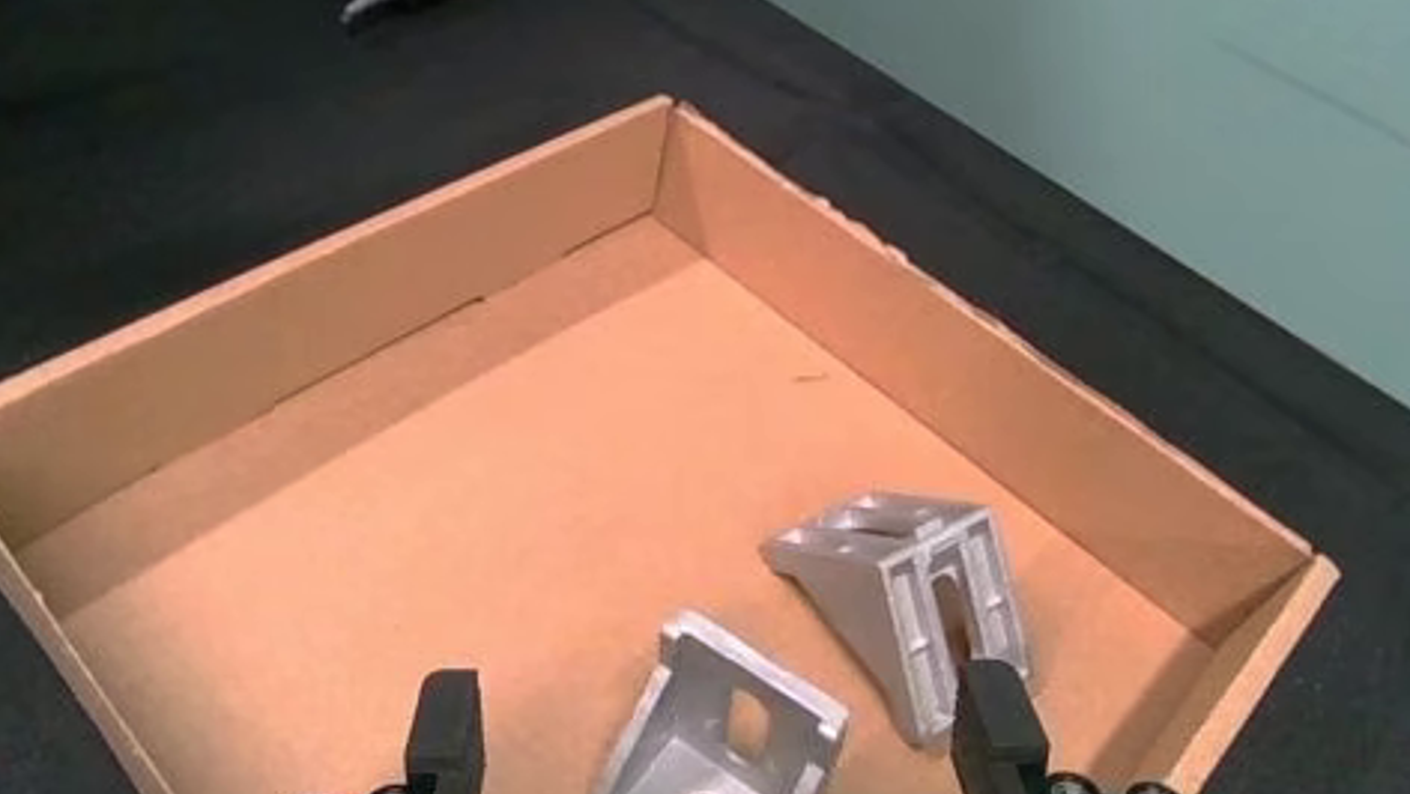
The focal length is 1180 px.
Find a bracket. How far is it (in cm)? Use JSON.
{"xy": [876, 559], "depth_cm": 23.7}
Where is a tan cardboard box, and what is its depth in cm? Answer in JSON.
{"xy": [503, 425], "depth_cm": 28.6}
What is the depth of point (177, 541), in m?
0.249
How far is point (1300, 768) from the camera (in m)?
0.254
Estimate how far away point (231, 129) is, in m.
0.355
